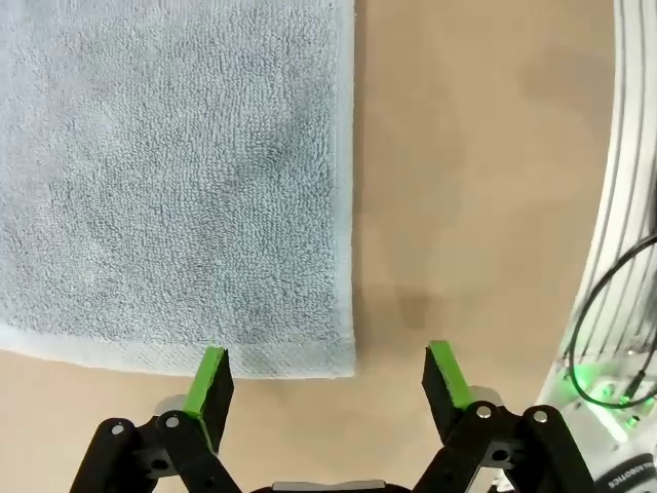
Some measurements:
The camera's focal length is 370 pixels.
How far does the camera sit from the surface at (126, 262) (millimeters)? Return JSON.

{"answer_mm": 144}

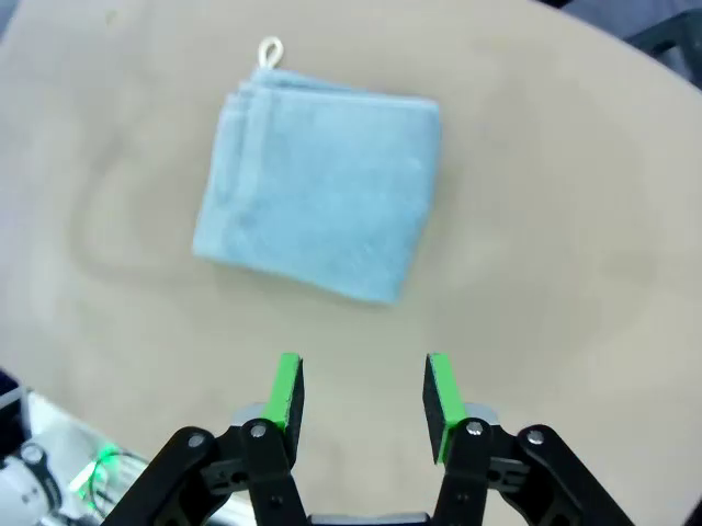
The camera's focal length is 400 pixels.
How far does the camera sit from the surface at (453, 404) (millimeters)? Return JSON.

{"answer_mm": 115}

